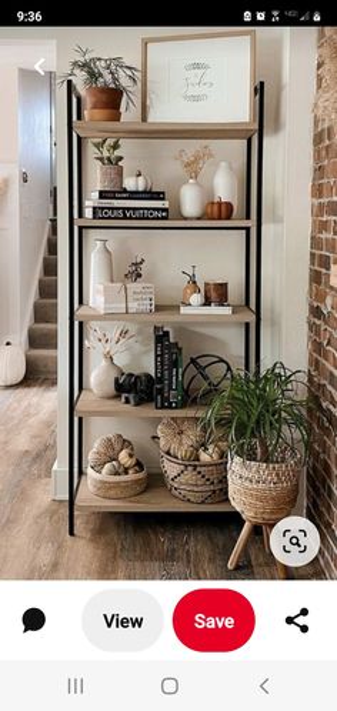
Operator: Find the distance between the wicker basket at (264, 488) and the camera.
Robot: About 4.94 m from the camera.
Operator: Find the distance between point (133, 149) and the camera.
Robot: About 5.66 m from the camera.
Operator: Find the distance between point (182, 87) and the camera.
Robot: About 5.35 m from the camera.
